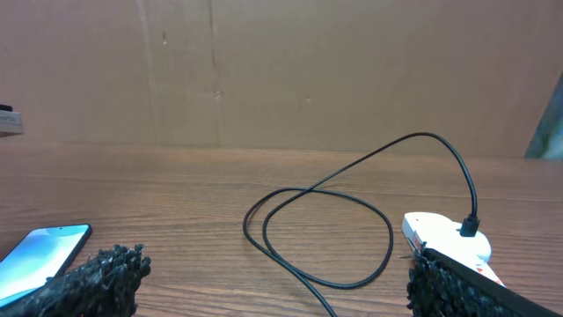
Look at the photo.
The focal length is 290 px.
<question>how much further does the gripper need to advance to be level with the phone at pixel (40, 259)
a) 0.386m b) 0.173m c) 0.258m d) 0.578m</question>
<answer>b)</answer>
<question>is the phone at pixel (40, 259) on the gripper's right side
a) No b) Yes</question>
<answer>a)</answer>
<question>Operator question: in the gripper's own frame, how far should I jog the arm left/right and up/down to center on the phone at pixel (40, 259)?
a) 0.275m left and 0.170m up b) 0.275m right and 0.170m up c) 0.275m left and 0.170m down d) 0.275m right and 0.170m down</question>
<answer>c)</answer>
